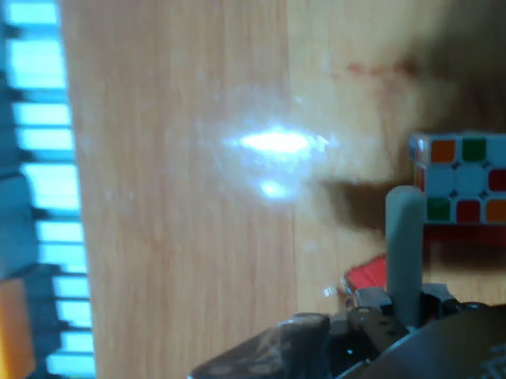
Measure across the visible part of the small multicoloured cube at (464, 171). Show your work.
Physical size ≈ 5.6 cm
Edges: (464, 134), (464, 223)
Size in pixels = 223 − 134 = 89 px
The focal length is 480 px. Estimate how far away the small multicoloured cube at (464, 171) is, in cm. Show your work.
Distance from the camera = focal length × physical size / size in pixels = 480 × 5.6 / 89 = 30.2 cm
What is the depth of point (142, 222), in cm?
36.8
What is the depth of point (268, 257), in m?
0.369
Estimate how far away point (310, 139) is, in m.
0.353
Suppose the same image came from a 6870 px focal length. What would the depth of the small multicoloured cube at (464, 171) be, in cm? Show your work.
Distance from the camera = focal length × physical size / size in pixels = 6870 × 5.6 / 89 = 432.3 cm
